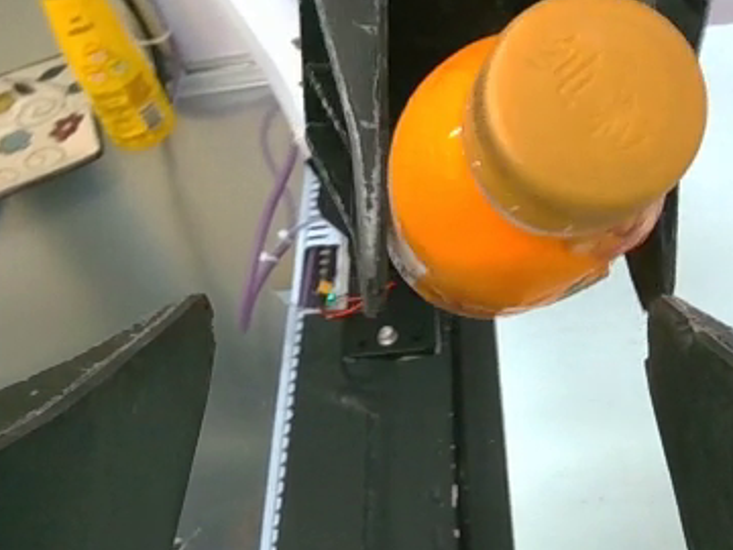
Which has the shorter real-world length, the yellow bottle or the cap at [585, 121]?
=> The cap
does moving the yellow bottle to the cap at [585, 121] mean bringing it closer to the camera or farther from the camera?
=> Closer
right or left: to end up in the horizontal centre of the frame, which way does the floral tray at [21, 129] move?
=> Right
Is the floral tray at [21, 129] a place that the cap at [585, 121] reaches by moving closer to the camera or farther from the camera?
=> Farther
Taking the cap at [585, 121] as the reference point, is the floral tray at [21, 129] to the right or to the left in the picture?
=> Left
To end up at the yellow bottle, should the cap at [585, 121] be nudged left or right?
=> Left
